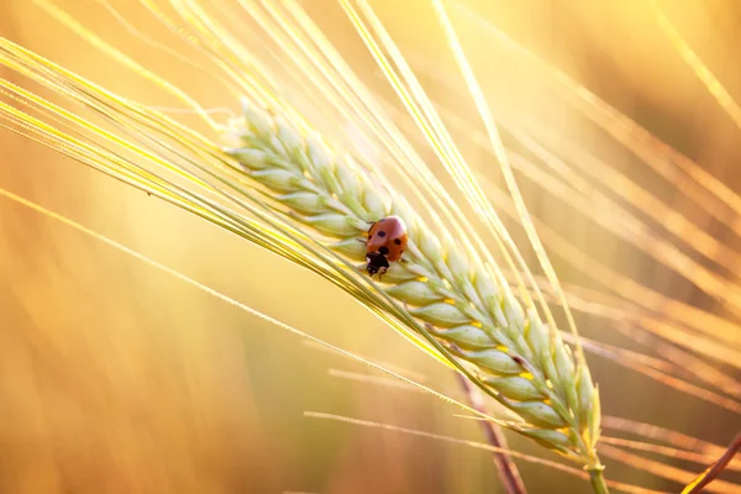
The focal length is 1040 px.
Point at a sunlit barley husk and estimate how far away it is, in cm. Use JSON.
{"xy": [429, 283], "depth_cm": 13.4}
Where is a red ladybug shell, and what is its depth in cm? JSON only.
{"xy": [388, 237], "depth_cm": 13.3}
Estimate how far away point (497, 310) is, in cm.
13.2
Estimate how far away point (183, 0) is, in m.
0.129
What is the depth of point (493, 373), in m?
0.130
